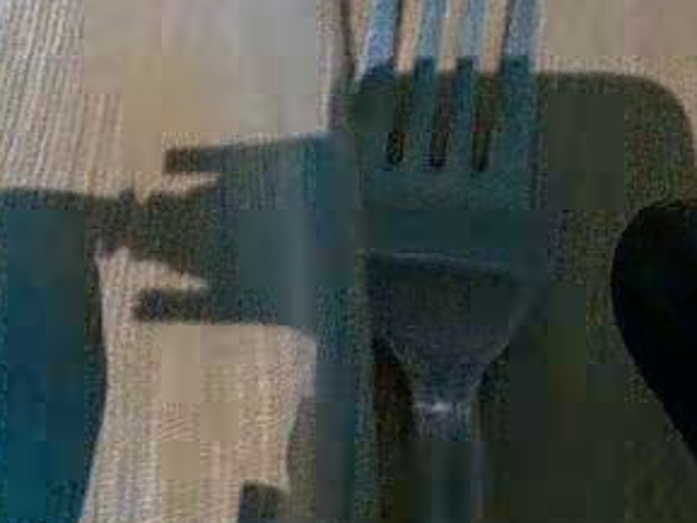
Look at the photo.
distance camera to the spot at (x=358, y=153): 13 centimeters
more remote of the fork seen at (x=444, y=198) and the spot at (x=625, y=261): the fork seen at (x=444, y=198)
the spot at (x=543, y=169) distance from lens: 13 centimeters
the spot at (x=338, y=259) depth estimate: 12 centimeters
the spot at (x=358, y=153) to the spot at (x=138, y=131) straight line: 3 centimeters
